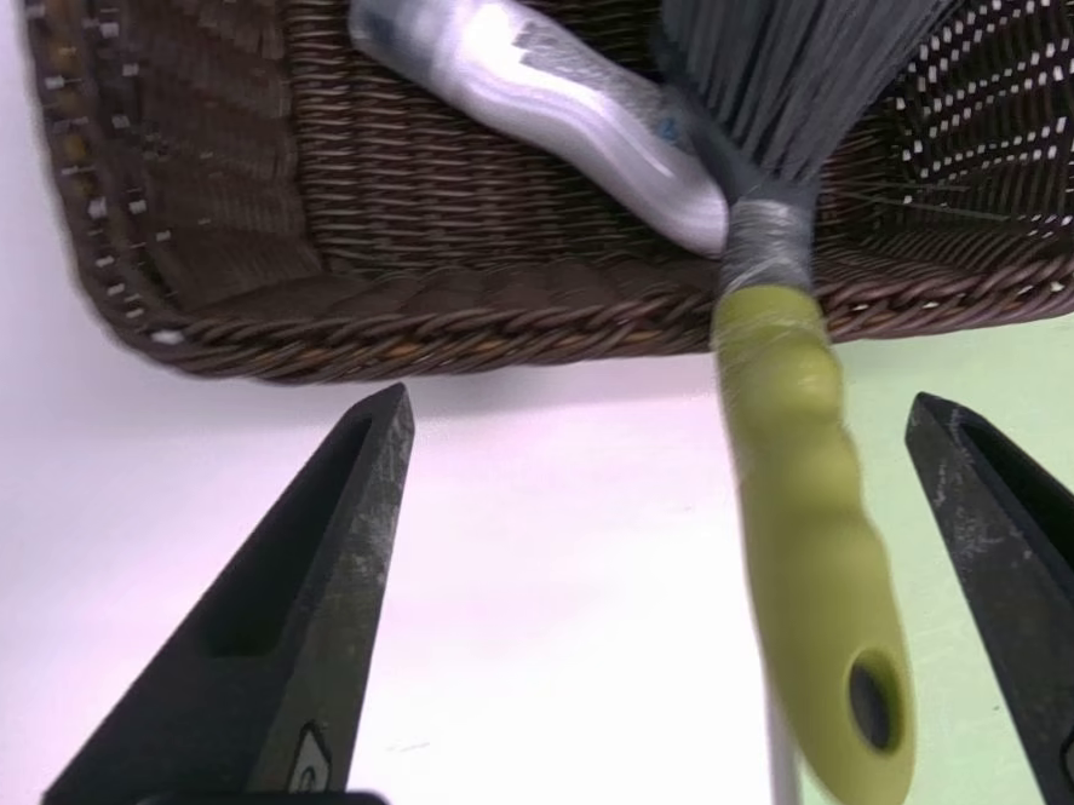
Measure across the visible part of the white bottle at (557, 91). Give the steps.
Physical size: about 3.6 cm
Edges: (528, 141), (586, 46)
Apparent size = sqrt((586 - 528)^2 + (141 - 46)^2) = 111 px
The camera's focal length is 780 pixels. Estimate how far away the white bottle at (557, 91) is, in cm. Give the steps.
Distance = focal length * physical size / apparent size = 780 * 3.6 / 111 = 25.3 cm
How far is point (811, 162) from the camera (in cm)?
19.9
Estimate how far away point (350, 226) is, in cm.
29.0
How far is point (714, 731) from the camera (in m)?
0.313
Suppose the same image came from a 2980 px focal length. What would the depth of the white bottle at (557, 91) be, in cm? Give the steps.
Distance = focal length * physical size / apparent size = 2980 * 3.6 / 111 = 96.6 cm
